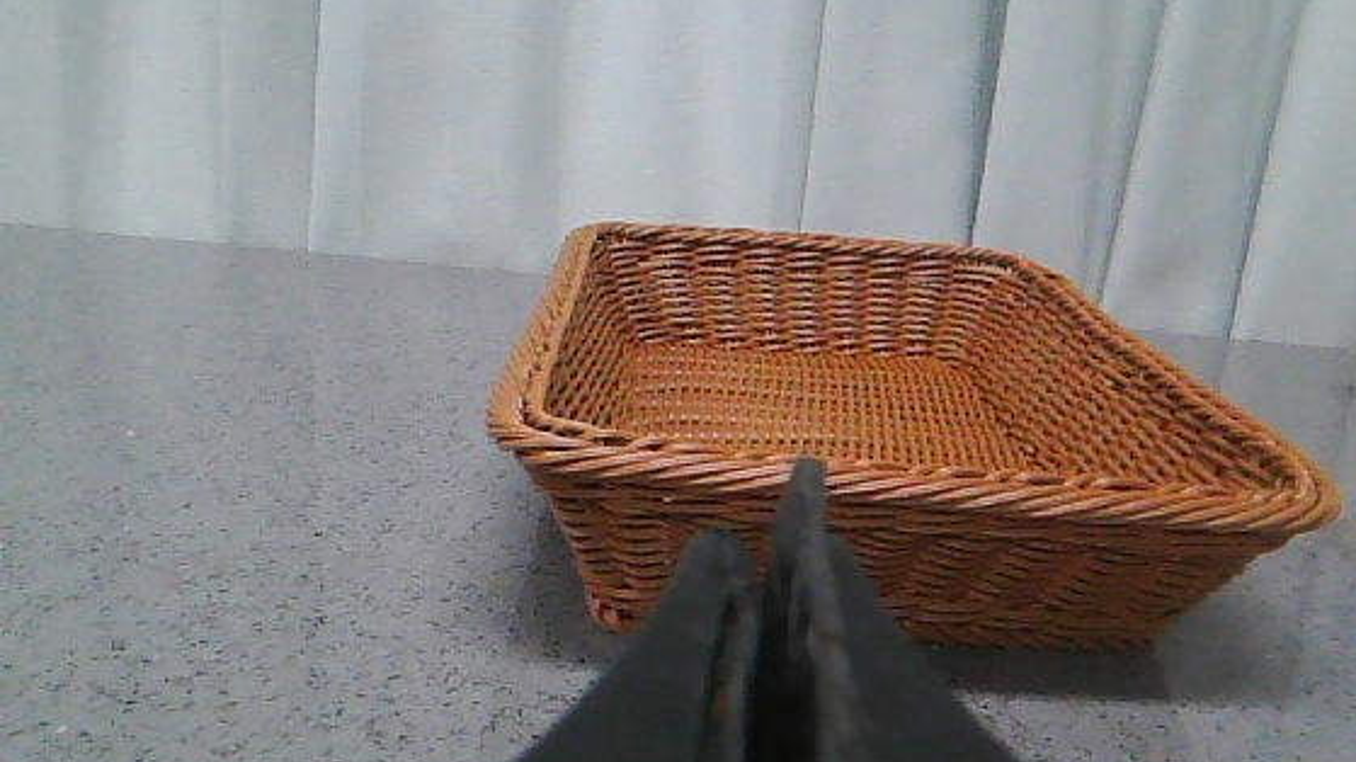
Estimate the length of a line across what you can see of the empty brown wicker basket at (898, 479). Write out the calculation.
True size ≈ 24.1 cm
Edge pixels: (488, 420), (1309, 456)
Size in the image = √((1309 − 488)² + (456 − 420)²) = 822 px
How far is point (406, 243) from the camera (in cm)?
78.1
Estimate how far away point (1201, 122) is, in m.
0.787
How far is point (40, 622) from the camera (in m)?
0.323
